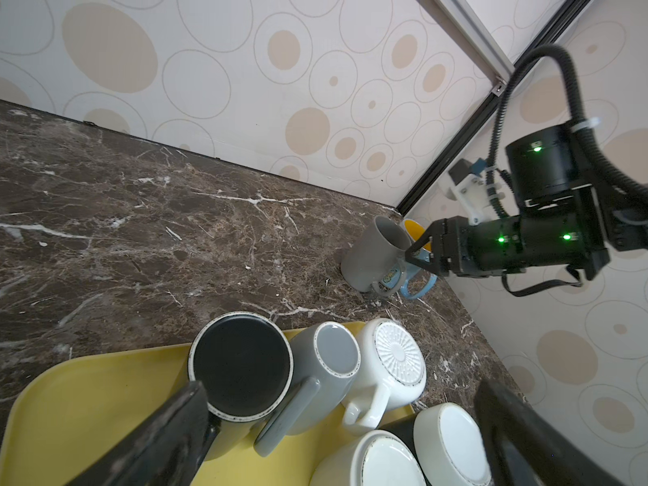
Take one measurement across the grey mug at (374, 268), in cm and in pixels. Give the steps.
True size ≈ 13.2 cm
Edge pixels: (358, 290), (404, 230)
Size in pixels = sqrt((404 - 358)^2 + (290 - 230)^2) = 76 px
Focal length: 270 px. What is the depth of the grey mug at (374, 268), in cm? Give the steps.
Distance from the camera = focal length * true size / size in pixels = 270 * 13.2 / 76 = 46.9 cm
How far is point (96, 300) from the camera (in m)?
0.267
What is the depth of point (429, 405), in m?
0.416
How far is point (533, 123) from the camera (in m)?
0.666
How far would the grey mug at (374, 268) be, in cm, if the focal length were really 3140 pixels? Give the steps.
Distance from the camera = focal length * true size / size in pixels = 3140 * 13.2 / 76 = 545.4 cm
